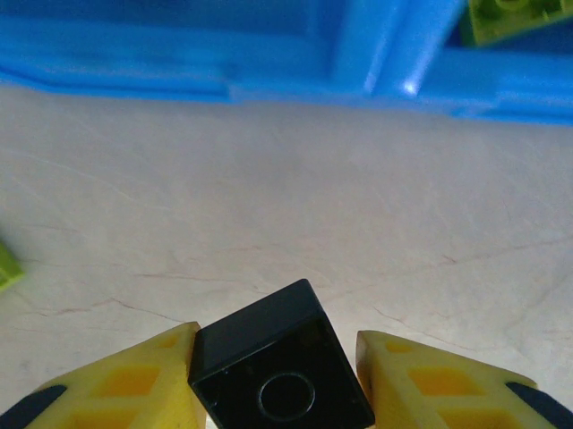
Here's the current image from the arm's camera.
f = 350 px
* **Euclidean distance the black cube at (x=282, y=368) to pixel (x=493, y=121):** 15.3cm.
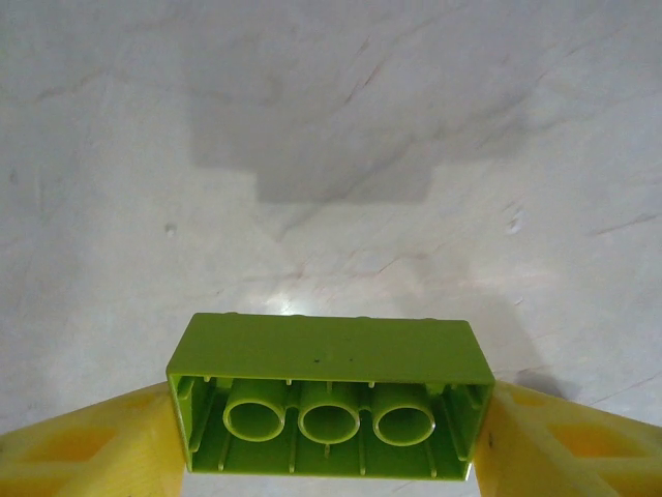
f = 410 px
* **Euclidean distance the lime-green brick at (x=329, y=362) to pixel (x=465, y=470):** 4.0cm.
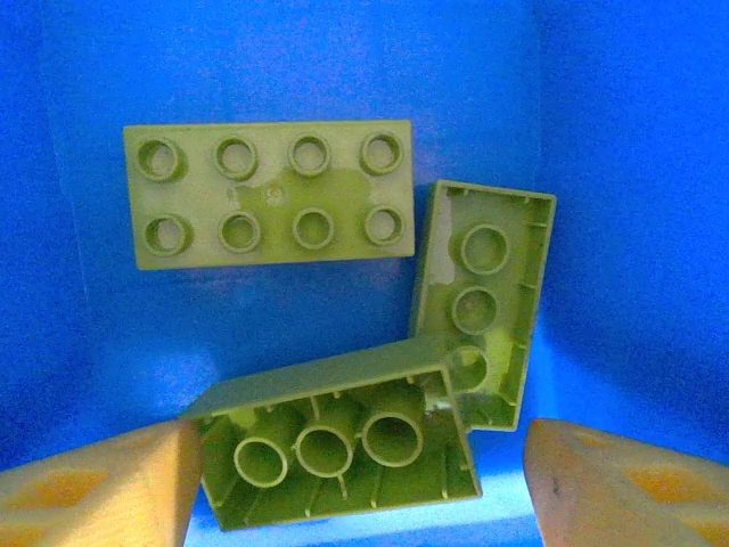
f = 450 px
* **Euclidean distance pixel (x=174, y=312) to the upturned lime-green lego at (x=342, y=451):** 5.7cm.
